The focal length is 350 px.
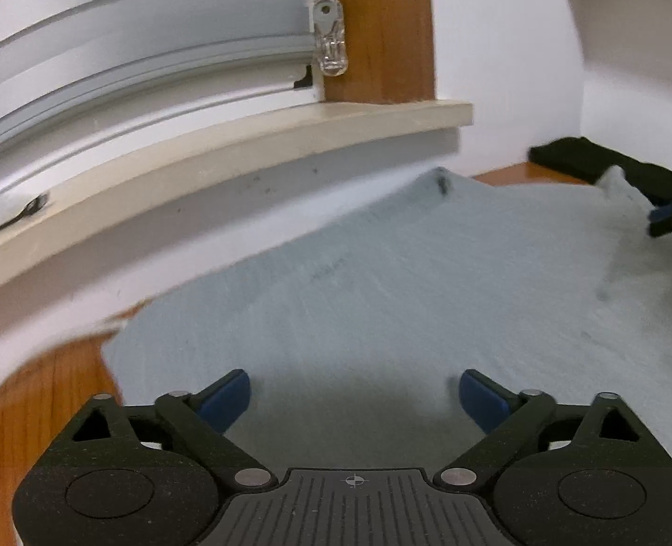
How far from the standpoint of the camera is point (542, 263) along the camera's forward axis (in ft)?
0.811

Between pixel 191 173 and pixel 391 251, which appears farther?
pixel 391 251

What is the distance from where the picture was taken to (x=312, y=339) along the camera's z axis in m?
0.192

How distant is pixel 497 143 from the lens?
0.472 meters

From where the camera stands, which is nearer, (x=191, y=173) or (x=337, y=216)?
(x=191, y=173)

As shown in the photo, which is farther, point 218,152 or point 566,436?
point 218,152

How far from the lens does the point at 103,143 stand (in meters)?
0.269

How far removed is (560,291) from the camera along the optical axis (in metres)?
0.219

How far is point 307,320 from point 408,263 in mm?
91

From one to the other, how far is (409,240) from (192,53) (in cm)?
27.1

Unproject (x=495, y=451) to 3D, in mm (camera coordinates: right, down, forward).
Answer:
(34, 39, 64)

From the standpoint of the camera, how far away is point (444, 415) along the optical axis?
0.497ft

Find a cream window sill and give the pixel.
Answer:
[235, 147]

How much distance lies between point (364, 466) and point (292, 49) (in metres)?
0.380

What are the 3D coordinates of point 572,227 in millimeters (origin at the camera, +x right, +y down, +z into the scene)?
(239, -49, 299)

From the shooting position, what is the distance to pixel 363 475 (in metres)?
0.059

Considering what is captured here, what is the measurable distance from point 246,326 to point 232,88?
0.260 meters

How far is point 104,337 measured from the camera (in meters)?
0.231
